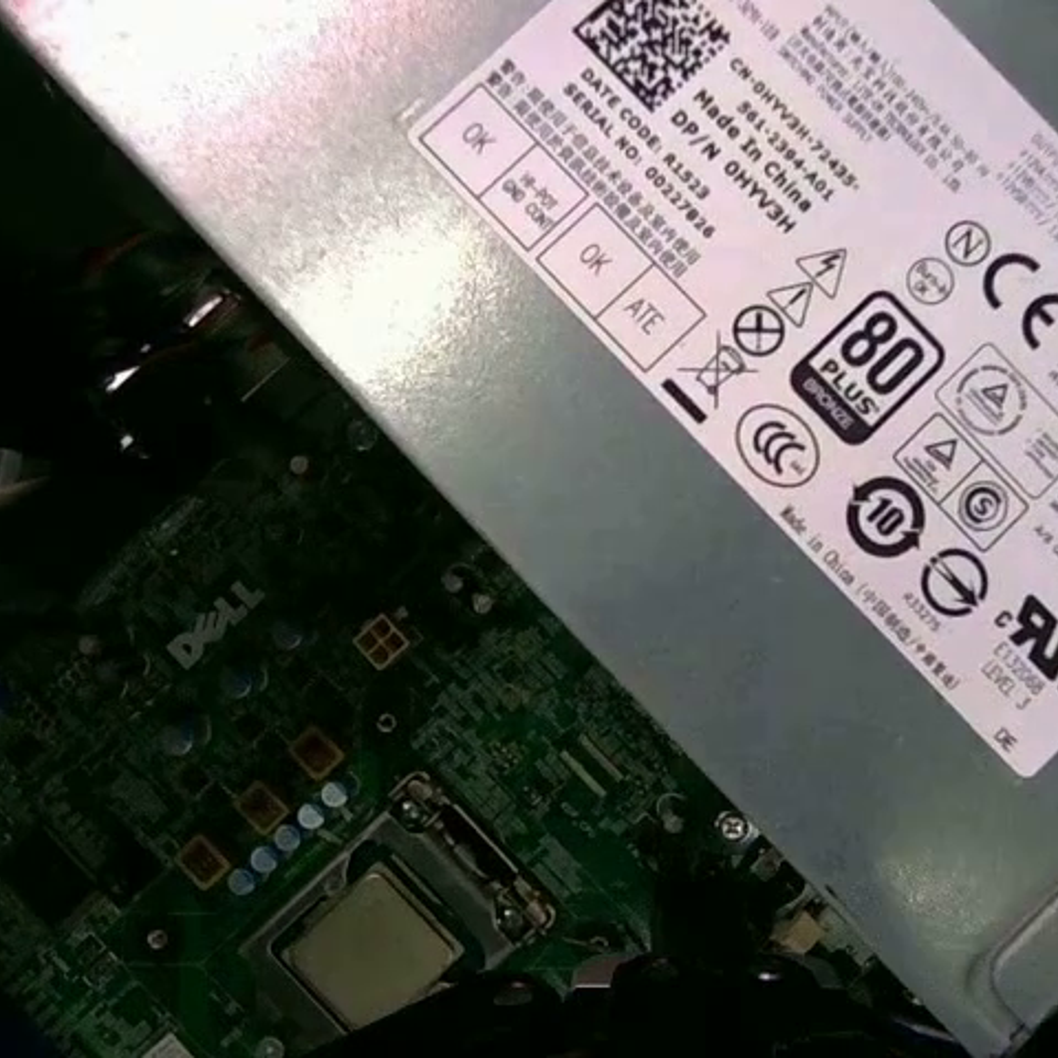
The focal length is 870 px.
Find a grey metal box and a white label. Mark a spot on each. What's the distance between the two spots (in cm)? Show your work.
Grey metal box: pixel (990, 882), depth ≈ 7.6 cm
White label: pixel (803, 210), depth ≈ 7.7 cm
Offset across the image ≈ 6.1 cm
Depth offset = 7.7 - 7.6 = 0.1 cm
Total distance = √(offset across the image² + depth offset²) = √(6.1² + 0.1²) = 6.1 cm
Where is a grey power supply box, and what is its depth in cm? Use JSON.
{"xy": [362, 153], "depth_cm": 7.6}
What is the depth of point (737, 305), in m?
0.076
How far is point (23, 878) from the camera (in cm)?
20.8
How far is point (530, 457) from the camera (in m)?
0.076
